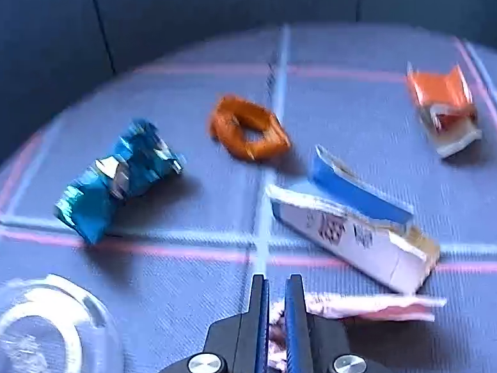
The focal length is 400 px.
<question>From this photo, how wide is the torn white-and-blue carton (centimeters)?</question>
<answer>Around 3.6 centimetres across.</answer>
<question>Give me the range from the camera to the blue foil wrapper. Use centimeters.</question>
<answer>Somewhere near 20.1 centimetres.</answer>
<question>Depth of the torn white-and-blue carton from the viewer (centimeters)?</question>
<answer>I'd say 17.1 centimetres.</answer>
